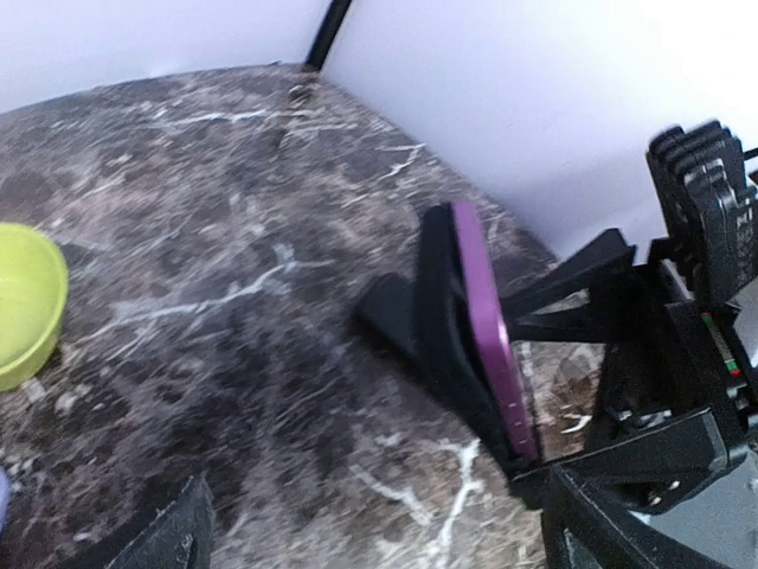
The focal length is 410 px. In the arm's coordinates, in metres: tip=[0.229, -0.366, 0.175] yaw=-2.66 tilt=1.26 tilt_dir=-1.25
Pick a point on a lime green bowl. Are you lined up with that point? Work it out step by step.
Lime green bowl: at (32, 266)
Going straight down, the gripper lands at: (261, 561)
Offset right in the picture: about -0.193 m
Offset up in the picture: about 0.129 m
Picture right, in the arm's axes = (cos(yaw), sin(yaw)) = (cos(-2.66), sin(-2.66)) = (-0.886, -0.463)
Picture up, in the arm's axes = (-sin(yaw), cos(yaw)) = (0.463, -0.886)
Move = offset right * picture right + offset up * picture up = -0.193 * (-0.886, -0.463) + 0.129 * (0.463, -0.886) = (0.231, -0.025) m
New position = tip + move = (0.229, -0.366) + (0.231, -0.025) = (0.460, -0.391) m
Distance to move = sqrt(0.231^2 + (-0.025)^2) = 0.232 m
Lined up (within 0.02 m)? 0.232 >= 0.02, so no
